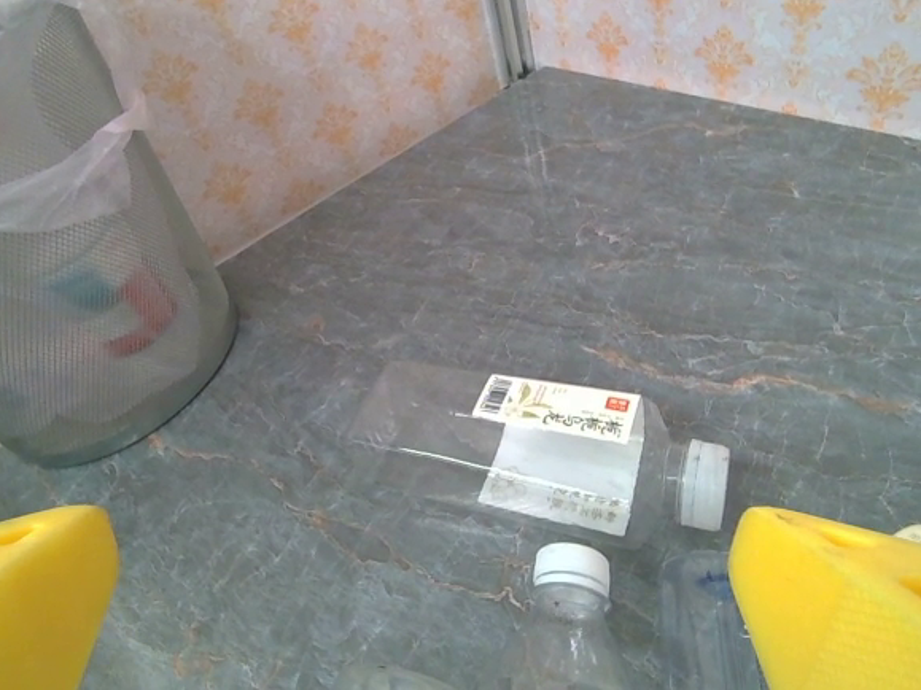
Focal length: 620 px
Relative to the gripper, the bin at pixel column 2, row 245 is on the left.
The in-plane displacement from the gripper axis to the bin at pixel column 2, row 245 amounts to 23.8 centimeters to the left and 5.1 centimeters down.
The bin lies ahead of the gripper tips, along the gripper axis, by 26.0 centimeters.
